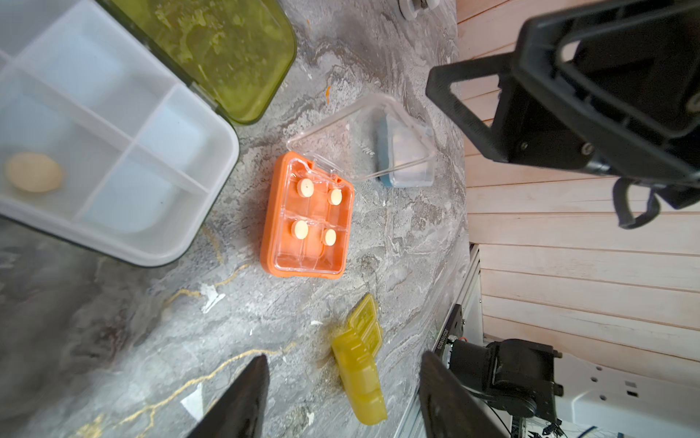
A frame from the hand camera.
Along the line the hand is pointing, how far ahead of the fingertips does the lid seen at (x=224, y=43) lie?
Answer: About 85 mm
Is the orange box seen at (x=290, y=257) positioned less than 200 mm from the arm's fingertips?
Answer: Yes
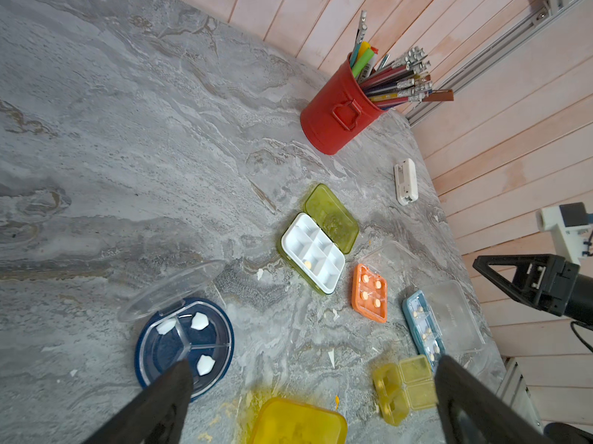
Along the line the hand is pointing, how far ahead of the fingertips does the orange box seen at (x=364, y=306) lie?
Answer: About 206 mm
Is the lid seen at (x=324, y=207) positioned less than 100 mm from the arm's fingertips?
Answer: No
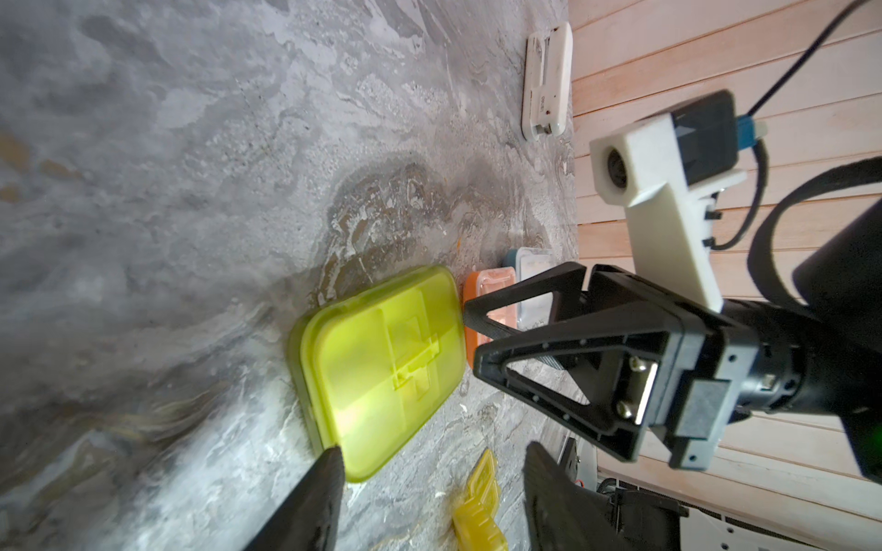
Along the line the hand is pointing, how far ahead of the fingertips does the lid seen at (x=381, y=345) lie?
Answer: About 43 mm
